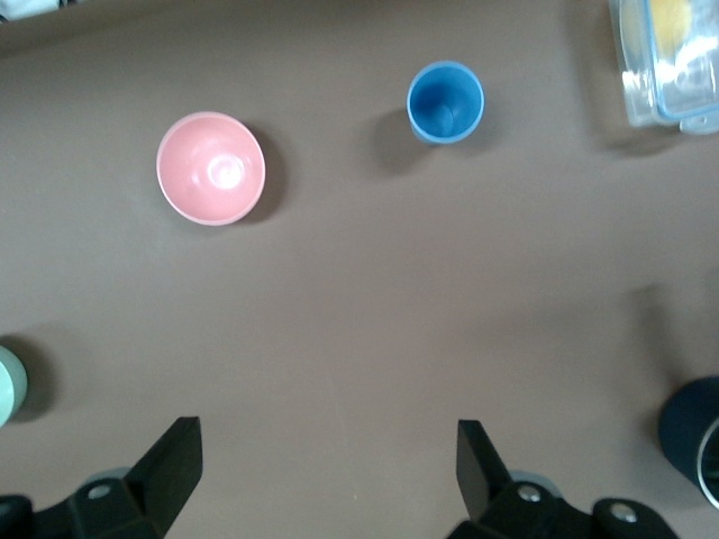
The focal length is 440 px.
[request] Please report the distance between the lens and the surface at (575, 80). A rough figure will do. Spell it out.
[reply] fifty-six centimetres
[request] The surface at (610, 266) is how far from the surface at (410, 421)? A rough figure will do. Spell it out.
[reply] thirty-five centimetres
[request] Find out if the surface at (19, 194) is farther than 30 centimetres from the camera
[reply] yes
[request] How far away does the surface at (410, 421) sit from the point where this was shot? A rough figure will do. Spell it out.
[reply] sixty-three centimetres
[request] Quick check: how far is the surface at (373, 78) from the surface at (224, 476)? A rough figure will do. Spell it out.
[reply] sixty-one centimetres
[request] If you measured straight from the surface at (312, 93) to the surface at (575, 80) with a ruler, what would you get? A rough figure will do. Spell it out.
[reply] thirty-four centimetres
